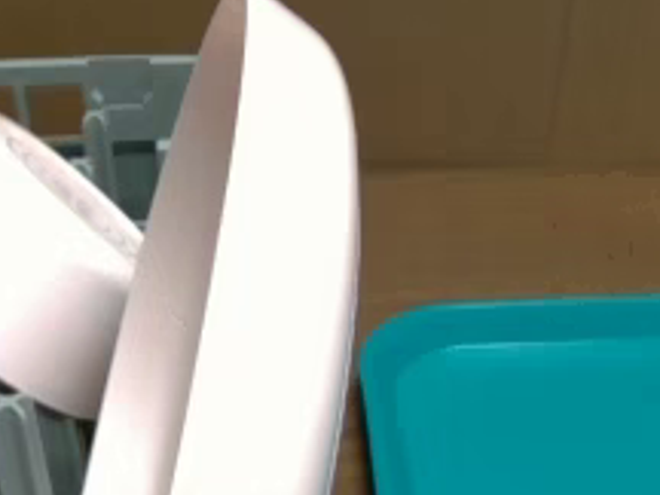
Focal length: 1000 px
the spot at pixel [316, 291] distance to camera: 4.9 inches
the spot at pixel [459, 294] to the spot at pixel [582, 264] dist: 2.9 inches
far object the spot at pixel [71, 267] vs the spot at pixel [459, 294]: the spot at pixel [459, 294]
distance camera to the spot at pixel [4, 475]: 10.0 inches
